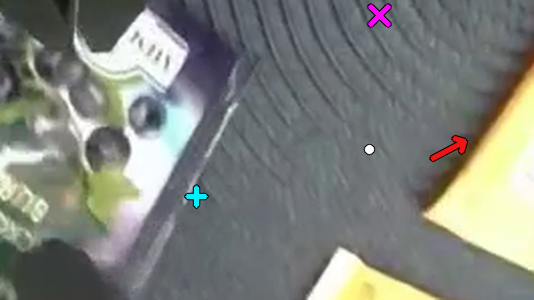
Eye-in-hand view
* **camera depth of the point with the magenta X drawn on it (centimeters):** 15.3
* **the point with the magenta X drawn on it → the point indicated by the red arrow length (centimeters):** 3.9
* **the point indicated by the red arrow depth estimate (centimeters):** 16.8
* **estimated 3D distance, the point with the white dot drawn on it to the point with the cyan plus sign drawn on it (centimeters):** 4.4
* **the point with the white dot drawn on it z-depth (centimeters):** 16.6
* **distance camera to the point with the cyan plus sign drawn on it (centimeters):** 16.3
